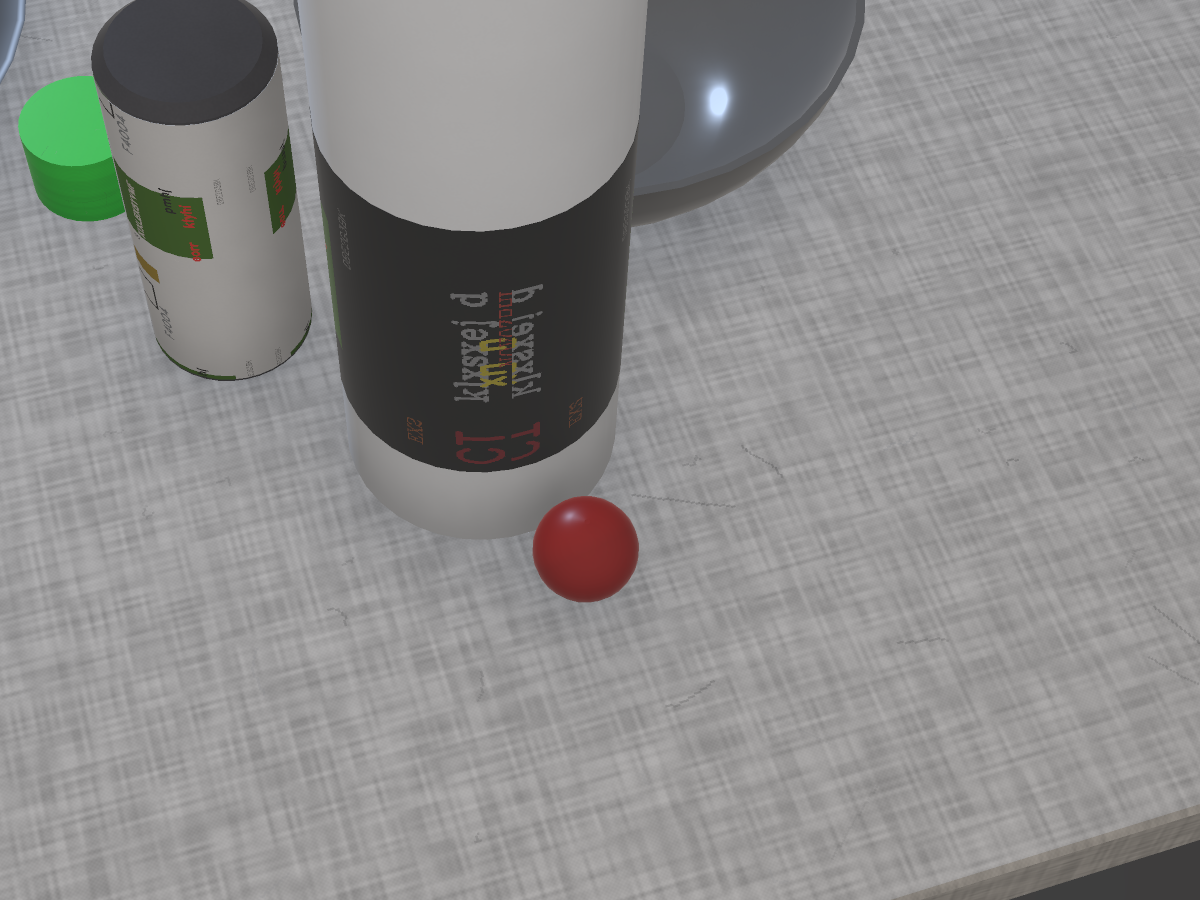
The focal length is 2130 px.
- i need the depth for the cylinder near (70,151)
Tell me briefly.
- Approximately 71.9 centimeters.
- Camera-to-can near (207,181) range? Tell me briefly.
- Somewhere near 61.8 centimeters.
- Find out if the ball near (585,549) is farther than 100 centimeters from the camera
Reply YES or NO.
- NO
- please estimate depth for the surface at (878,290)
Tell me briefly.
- Roughly 73.6 centimeters from the viewpoint.
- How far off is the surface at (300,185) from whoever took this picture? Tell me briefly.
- 75.3 centimeters, roughly.
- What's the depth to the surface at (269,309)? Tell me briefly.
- Somewhere near 67.8 centimeters.
